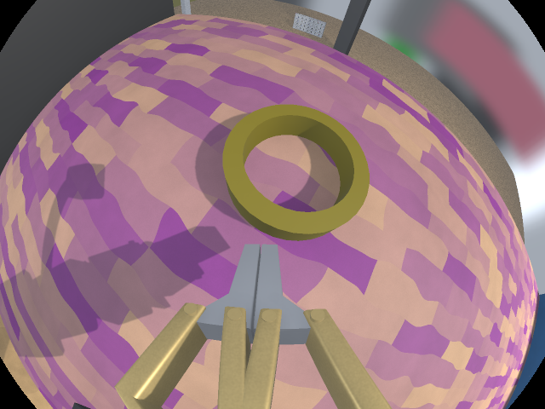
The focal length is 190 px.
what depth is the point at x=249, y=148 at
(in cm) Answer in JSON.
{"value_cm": 14.1}

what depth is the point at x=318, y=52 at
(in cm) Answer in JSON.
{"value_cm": 22.6}

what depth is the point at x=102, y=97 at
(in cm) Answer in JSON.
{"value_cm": 15.8}

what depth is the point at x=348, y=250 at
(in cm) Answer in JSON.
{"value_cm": 12.9}

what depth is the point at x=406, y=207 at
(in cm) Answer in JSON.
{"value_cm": 14.9}

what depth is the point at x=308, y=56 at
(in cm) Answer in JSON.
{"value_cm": 21.6}

